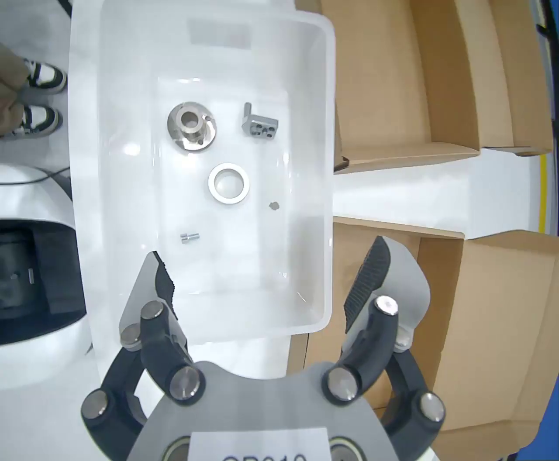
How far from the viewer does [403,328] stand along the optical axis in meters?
0.076

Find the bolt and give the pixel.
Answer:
(189, 236)

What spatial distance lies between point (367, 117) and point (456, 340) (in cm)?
35.3

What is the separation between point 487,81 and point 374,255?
0.448 meters

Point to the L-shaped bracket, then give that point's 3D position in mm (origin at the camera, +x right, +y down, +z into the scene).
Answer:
(259, 125), at (-20, -130, 259)

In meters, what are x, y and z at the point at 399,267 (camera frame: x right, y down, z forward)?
(0.048, 0.015, 0.080)

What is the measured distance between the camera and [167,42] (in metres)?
0.198

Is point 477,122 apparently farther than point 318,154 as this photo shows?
Yes

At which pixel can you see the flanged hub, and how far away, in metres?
(191, 125), 0.250 metres

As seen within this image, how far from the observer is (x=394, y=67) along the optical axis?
31.1 centimetres

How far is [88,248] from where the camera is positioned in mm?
168

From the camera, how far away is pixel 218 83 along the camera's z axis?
258 mm

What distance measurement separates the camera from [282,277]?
29.5 centimetres

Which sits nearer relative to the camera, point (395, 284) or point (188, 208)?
point (395, 284)

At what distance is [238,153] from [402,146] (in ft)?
0.773

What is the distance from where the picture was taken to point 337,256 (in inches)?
12.28

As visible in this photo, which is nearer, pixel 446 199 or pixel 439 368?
pixel 439 368

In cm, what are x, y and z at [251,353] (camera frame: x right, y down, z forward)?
(-3.4, 17.9, 30.0)

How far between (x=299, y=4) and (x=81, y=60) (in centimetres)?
25.9

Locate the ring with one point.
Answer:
(228, 183)

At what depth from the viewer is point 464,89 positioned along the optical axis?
10.64 inches
